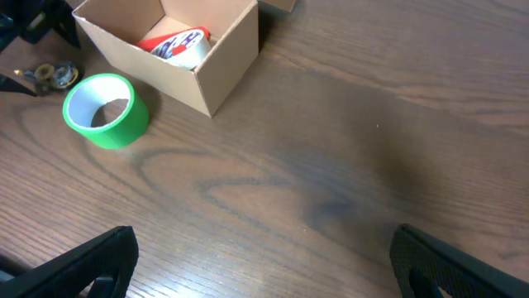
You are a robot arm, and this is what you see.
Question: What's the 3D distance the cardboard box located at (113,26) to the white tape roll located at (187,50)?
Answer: Roughly 13 cm.

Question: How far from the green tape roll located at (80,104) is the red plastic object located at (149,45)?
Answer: Roughly 13 cm.

